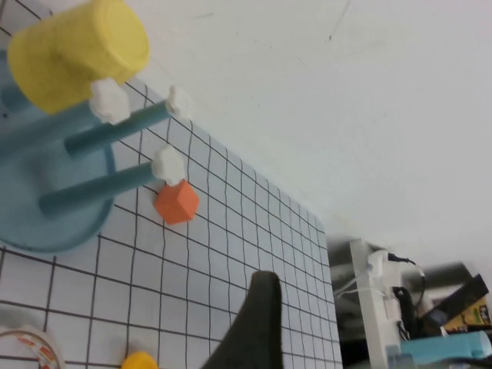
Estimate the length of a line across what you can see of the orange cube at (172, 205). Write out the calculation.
Physical span ~ 4.9 cm
Endpoints: (160, 214), (193, 191)
Apparent span = sqrt((193 - 160)**2 + (214 - 191)**2) = 40 px
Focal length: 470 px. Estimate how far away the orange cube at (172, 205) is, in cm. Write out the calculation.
Depth = focal length * physical span / apparent span = 470 * 4.9 / 40 = 57.6 cm
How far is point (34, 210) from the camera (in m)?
0.427
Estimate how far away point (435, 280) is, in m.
1.258
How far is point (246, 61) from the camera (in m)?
0.587
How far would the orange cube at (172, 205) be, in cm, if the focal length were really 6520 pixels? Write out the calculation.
Depth = focal length * physical span / apparent span = 6520 * 4.9 / 40 = 798.7 cm
